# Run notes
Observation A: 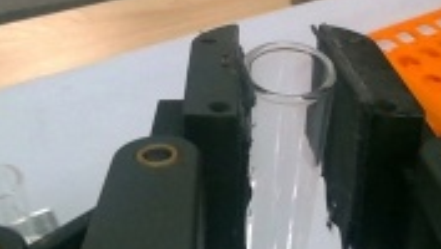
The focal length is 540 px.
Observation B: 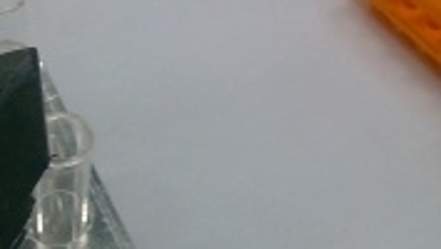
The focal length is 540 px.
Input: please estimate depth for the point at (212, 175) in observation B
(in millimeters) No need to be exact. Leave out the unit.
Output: 266
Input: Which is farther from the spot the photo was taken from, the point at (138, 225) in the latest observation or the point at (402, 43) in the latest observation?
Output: point at (402, 43) in the latest observation
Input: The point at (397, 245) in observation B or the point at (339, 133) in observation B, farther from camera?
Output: point at (339, 133) in observation B
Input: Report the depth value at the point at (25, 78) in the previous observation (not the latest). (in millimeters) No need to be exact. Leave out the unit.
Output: 404
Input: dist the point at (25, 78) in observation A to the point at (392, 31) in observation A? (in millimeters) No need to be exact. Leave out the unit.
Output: 273
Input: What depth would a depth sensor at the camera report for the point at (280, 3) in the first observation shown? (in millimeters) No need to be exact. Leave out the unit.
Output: 530
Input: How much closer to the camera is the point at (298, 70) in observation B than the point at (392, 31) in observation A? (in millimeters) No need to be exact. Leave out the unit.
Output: 61
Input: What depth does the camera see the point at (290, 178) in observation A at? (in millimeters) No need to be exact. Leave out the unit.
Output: 97
